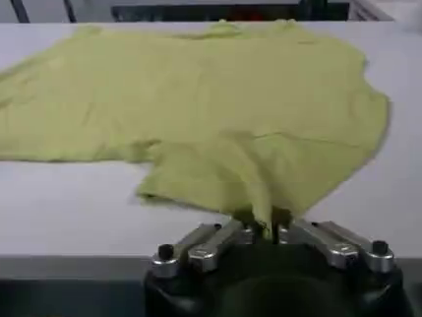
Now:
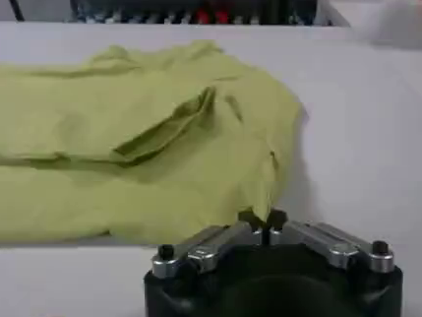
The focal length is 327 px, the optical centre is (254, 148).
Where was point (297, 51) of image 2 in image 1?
[356, 41]
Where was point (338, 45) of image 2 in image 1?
[390, 36]
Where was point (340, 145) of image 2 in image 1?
[417, 107]
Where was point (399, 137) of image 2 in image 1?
out of view
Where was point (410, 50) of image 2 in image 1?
out of view
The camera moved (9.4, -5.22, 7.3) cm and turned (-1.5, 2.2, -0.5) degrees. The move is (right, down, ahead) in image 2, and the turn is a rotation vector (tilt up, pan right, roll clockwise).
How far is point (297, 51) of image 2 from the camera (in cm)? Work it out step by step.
Same point in image 1: (356, 41)
Lens distortion: small
With the camera's turn undone = (356, 41) rotated by (1.5, -2.2, 0.5) degrees = (344, 34)
Disparity in x = 344 - 297 = 47 px
Pixels from centre = 344 - 254 = 90 px
Depth = (focal length * move right - pixels from centre * move ahead) / disparity = (327 * 9.4 - 90 * 7.3) / 47 = (3073.8 - 657) / 47 = 2416.8 / 47 = 51.4 cm
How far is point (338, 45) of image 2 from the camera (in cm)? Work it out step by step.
Same point in image 1: (390, 36)
Lens distortion: small
With the camera's turn undone = (390, 36) rotated by (1.5, -2.2, 0.5) degrees = (378, 29)
Disparity in x = 378 - 338 = 40 px
Pixels from centre = 378 - 254 = 124 px
Depth = (focal length * move right - pixels from centre * move ahead) / disparity = (327 * 9.4 - 124 * 7.3) / 40 = (3073.8 - 905.2) / 40 = 2168.6 / 40 = 54.2 cm
